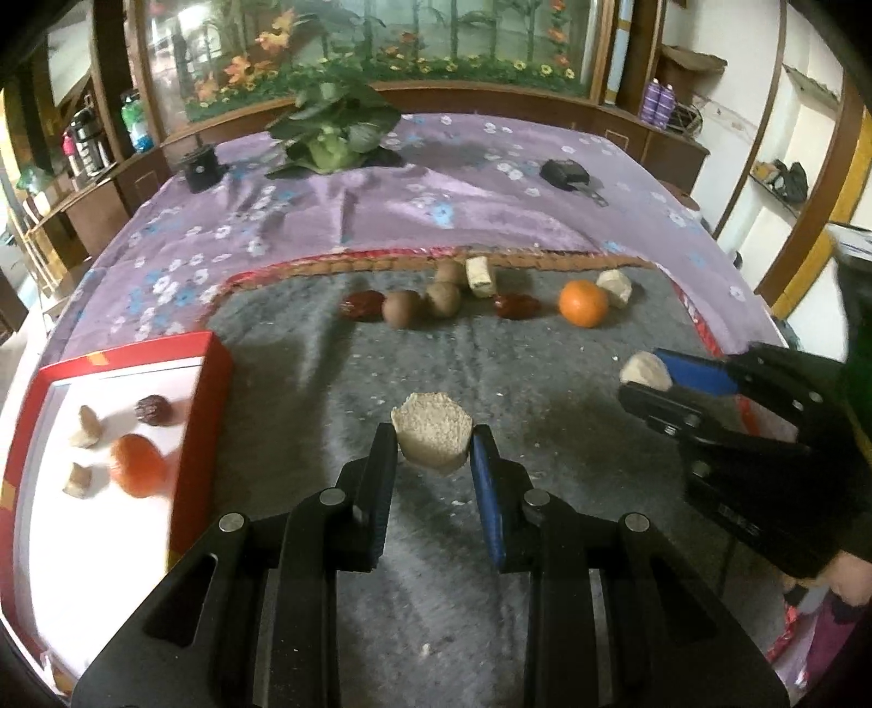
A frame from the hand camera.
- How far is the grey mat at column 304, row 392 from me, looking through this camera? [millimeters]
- 176 mm
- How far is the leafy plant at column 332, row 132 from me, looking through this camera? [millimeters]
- 304 mm
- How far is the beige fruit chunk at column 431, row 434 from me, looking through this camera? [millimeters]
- 113 mm
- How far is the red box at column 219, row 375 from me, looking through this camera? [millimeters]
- 165 mm
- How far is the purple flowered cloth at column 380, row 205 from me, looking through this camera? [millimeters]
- 300 mm
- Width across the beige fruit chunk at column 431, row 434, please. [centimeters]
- 2.7 cm
